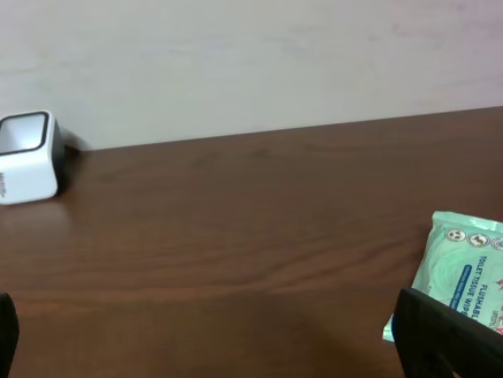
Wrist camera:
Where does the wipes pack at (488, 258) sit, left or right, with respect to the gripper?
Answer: Right for the wipes pack at (488, 258).
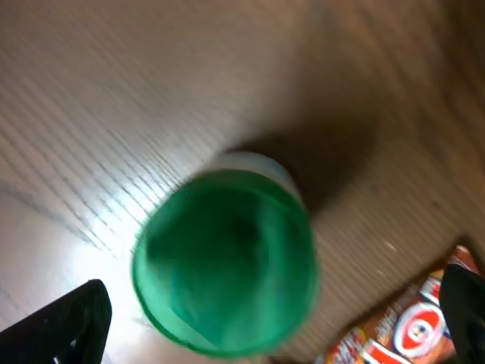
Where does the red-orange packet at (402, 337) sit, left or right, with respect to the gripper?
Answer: Right for the red-orange packet at (402, 337).
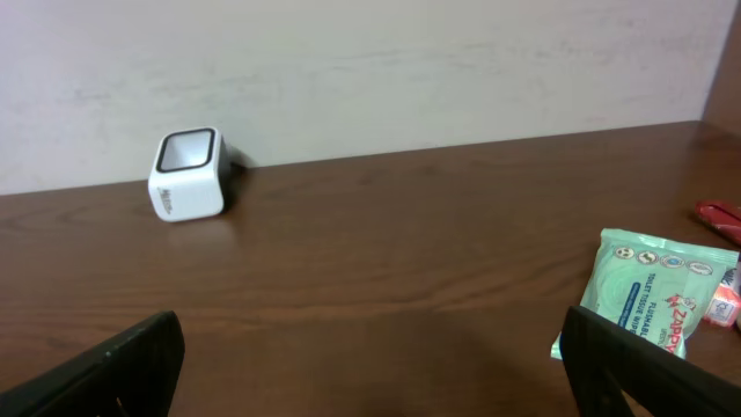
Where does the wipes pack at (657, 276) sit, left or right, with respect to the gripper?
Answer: Right for the wipes pack at (657, 276).
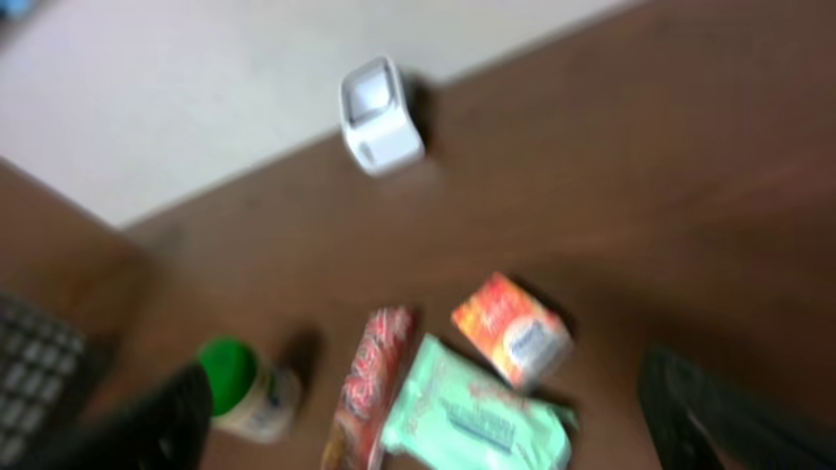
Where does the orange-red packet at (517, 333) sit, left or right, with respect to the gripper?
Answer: Right for the orange-red packet at (517, 333).
